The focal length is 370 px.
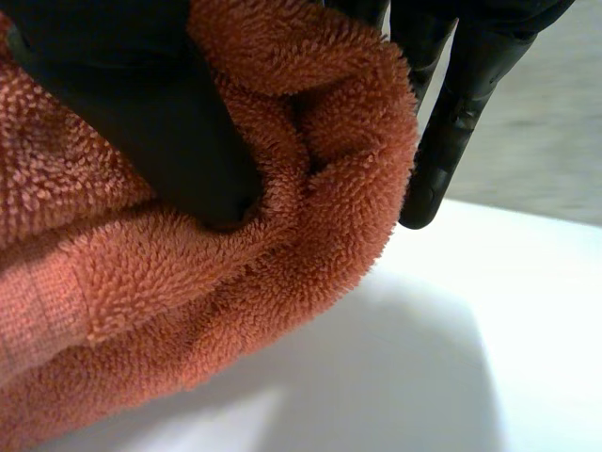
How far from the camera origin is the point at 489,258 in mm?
274

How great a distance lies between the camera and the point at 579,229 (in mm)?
417

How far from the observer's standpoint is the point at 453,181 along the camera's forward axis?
48.9 centimetres

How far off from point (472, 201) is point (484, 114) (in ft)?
0.361

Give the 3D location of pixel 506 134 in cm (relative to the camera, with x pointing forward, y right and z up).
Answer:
(45.7, 25.9, 11.0)

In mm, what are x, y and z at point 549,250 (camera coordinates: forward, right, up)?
(321, 220, -24)

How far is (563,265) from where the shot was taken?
286 mm

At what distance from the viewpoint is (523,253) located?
11.65 inches

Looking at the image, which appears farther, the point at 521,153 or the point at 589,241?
the point at 521,153

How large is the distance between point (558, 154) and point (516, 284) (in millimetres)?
294

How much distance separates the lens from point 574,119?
1.412ft

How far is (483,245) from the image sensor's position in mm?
306

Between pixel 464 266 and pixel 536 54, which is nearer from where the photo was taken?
pixel 464 266

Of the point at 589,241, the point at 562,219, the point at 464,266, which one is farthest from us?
the point at 562,219

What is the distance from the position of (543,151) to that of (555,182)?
0.042m

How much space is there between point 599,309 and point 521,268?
0.051 m

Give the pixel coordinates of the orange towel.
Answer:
(310, 217)

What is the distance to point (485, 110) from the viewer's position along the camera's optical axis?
457 mm
